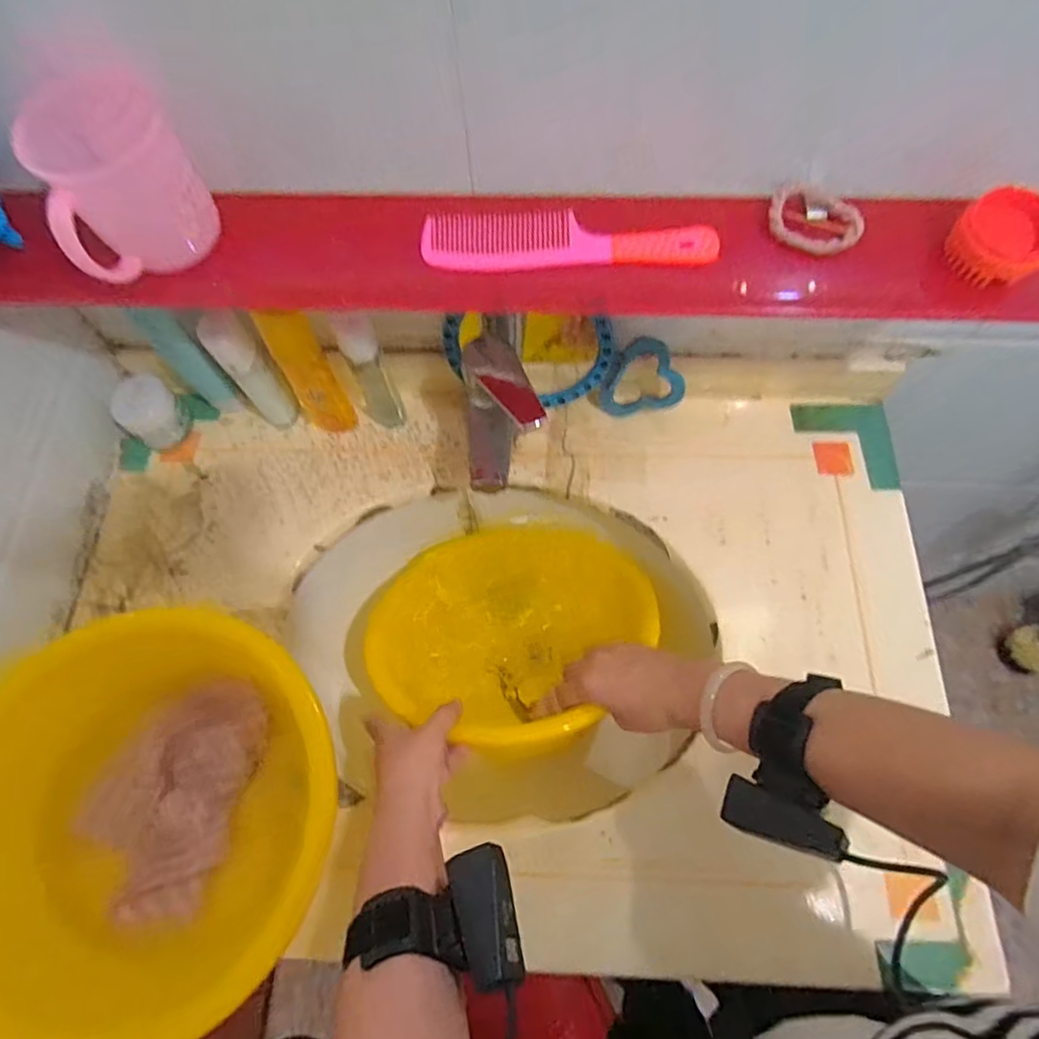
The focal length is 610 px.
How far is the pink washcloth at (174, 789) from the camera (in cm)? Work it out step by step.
Endpoints: (222, 680), (123, 926)
True span ~ 21.4 cm
Apparent span = sqrt((222 - 123)**2 + (926 - 680)**2) = 265 px
Distance from the camera = focal length * true span / apparent span = 610 * 21.4 / 265 = 49.3 cm
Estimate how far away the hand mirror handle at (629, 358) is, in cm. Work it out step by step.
Endpoints: (596, 391), (685, 391)
True span ~ 8.7 cm
Apparent span = 685 - 596 = 89 px
Distance from the camera = focal length * true span / apparent span = 610 * 8.7 / 89 = 59.6 cm
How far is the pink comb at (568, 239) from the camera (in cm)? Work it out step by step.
Endpoints: (420, 246), (717, 235)
True span ~ 20.6 cm
Apparent span = sqrt((717 - 420)**2 + (246 - 235)**2) = 297 px
Distance from the camera = focal length * true span / apparent span = 610 * 20.6 / 297 = 42.3 cm
